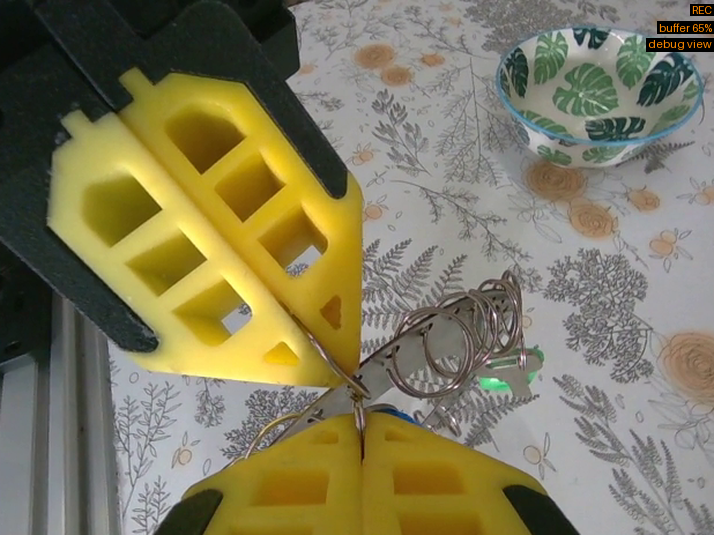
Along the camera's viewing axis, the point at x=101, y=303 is 7.5 centimetres out.
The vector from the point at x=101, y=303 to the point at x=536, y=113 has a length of 34.0 centimetres.
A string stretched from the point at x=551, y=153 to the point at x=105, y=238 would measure 28.1 centimetres.
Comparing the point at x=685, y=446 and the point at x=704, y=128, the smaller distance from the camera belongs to the point at x=685, y=446.
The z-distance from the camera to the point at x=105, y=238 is 7.5 centimetres.
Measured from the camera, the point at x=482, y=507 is 5.9 centimetres away.
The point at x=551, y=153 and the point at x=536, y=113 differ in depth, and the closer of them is the point at x=551, y=153.
